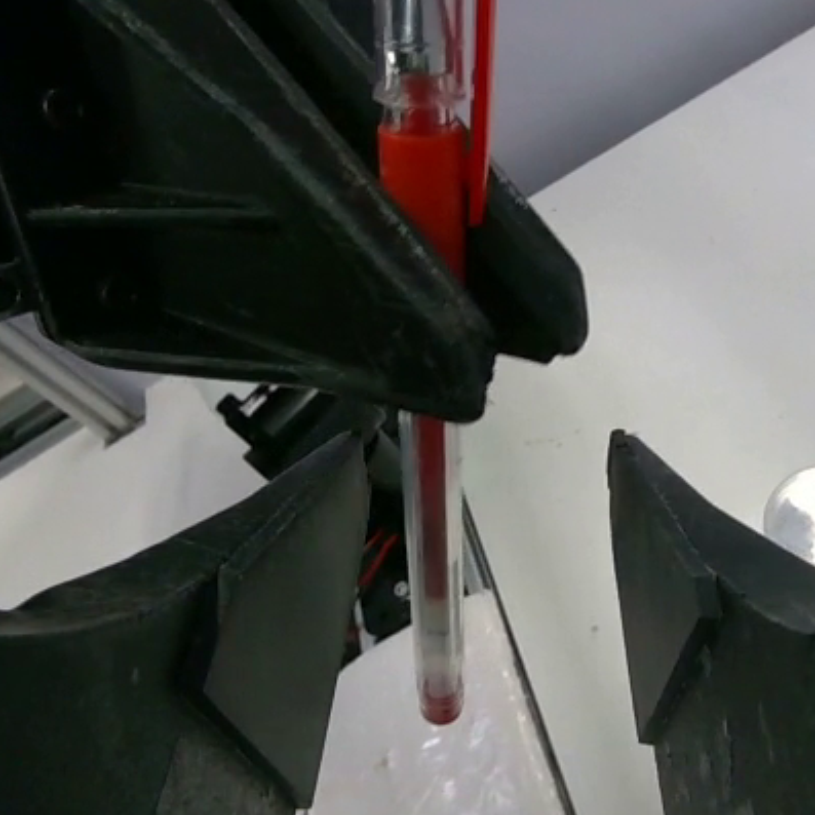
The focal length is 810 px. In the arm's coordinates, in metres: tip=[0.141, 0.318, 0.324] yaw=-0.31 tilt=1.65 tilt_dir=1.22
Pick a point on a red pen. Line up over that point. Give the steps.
Red pen: pixel (432, 171)
Where the gripper would land: (485, 452)
Offset right in the picture ~ 0.024 m (measured in the arm's xy plane; from this camera angle, the point appears left of the landing spot)
Offset up in the picture ~ -0.008 m (measured in the arm's xy plane; from this camera angle, the point appears above the landing spot)
Picture right, in the arm's axes = (cos(yaw), sin(yaw)) = (cos(-0.31), sin(-0.31)) = (0.952, -0.305)
Picture up, in the arm's axes = (-sin(yaw), cos(yaw)) = (0.305, 0.952)
Move = offset right * picture right + offset up * picture up = 0.024 * (0.952, -0.305) + (-0.008) * (0.305, 0.952) = (0.020, -0.015) m
Target = tip + move = (0.141, 0.318) + (0.020, -0.015) = (0.161, 0.303) m
Distance to move = sqrt(0.020**2 + (-0.015)**2) = 0.025 m
Lined up already (within 0.02 m)? 0.025 >= 0.02, so no
